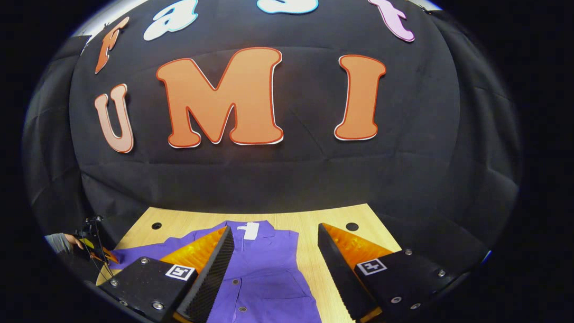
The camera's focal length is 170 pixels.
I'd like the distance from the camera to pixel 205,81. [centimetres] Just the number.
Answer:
35.5
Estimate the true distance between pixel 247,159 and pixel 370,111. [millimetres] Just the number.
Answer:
420
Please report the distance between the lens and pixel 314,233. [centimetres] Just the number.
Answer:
59.7
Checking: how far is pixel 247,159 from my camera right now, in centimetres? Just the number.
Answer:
51.6
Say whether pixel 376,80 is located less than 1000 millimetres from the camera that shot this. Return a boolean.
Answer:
True
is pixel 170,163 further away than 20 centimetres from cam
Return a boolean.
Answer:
True
